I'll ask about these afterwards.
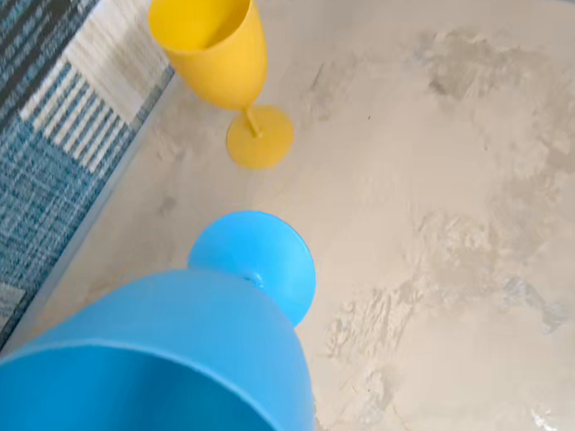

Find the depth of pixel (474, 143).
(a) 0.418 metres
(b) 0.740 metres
(a) 0.418 metres
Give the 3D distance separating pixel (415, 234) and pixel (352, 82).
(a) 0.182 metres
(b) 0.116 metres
(a) 0.182 metres
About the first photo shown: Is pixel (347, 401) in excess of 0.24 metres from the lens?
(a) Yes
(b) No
(a) Yes
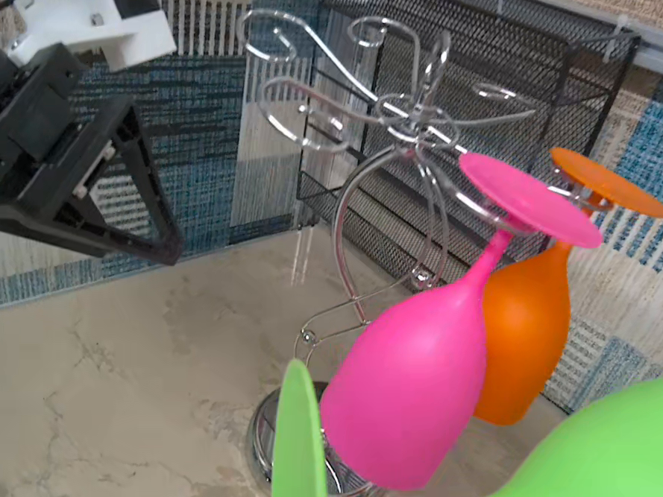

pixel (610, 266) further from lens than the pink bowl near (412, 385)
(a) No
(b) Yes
(b) Yes
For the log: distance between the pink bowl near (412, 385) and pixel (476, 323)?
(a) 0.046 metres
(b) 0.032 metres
(a) 0.046 metres
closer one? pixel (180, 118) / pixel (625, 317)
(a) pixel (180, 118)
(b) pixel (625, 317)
(b) pixel (625, 317)
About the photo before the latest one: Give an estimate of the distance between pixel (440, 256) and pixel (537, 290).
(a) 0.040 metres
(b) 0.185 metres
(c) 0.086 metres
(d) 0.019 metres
(c) 0.086 metres
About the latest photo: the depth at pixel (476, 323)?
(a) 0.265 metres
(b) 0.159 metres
(a) 0.265 metres
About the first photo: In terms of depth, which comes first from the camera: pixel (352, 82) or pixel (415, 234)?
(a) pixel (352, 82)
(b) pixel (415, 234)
(b) pixel (415, 234)
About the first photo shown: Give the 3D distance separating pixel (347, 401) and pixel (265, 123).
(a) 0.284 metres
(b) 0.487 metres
(a) 0.284 metres
